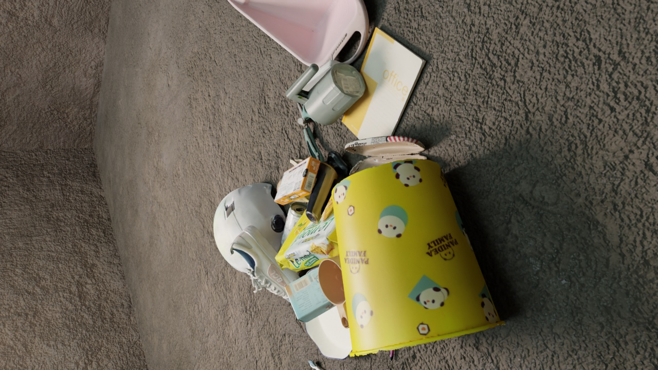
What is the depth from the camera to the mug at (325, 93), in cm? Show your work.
Edge pixels: (353, 66), (302, 118)
Actual size parallel to the image plane ~ 14.1 cm
Size in the image = sqrt((353 - 302)**2 + (118 - 66)**2) = 73 px
Focal length ~ 470 px
Depth = focal length * actual size / size in the image = 470 * 14.1 / 73 = 90.8 cm
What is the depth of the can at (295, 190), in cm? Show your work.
Edge pixels: (276, 188), (315, 182)
Actual size parallel to the image plane ~ 9.0 cm
Size in the image = sqrt((315 - 276)**2 + (188 - 182)**2) = 39 px
Depth = focal length * actual size / size in the image = 470 * 9.0 / 39 = 108.5 cm
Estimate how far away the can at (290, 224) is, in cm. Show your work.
Edge pixels: (306, 203), (281, 241)
Actual size parallel to the image plane ~ 10.9 cm
Size in the image = sqrt((306 - 281)**2 + (241 - 203)**2) = 45 px
Depth = focal length * actual size / size in the image = 470 * 10.9 / 45 = 113.8 cm
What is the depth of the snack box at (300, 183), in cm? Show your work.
Edge pixels: (309, 156), (289, 203)
Actual size parallel to the image plane ~ 10.8 cm
Size in the image = sqrt((309 - 289)**2 + (203 - 156)**2) = 51 px
Depth = focal length * actual size / size in the image = 470 * 10.8 / 51 = 99.5 cm
